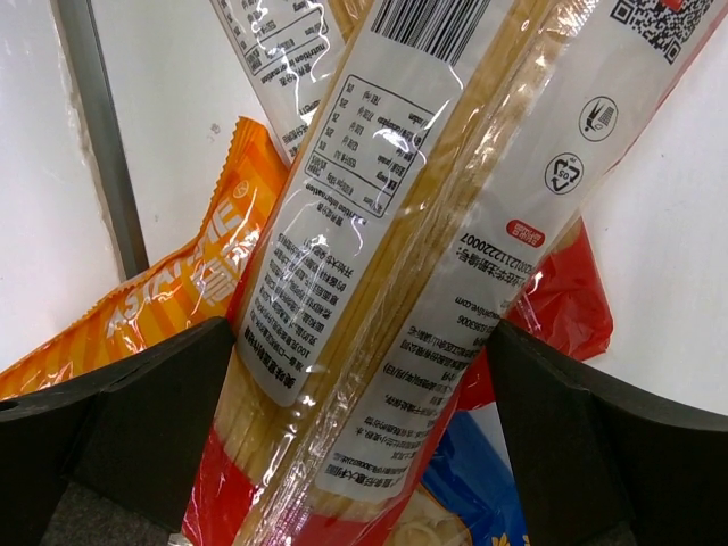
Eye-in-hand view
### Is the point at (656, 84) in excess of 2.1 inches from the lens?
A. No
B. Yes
B

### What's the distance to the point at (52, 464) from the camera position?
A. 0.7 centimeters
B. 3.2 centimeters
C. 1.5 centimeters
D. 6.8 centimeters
D

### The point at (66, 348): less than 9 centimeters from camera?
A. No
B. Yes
A

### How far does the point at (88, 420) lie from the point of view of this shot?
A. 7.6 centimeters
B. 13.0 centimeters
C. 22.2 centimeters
A

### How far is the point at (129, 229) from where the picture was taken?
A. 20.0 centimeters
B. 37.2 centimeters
A

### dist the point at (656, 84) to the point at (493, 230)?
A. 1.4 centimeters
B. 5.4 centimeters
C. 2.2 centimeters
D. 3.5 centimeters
B

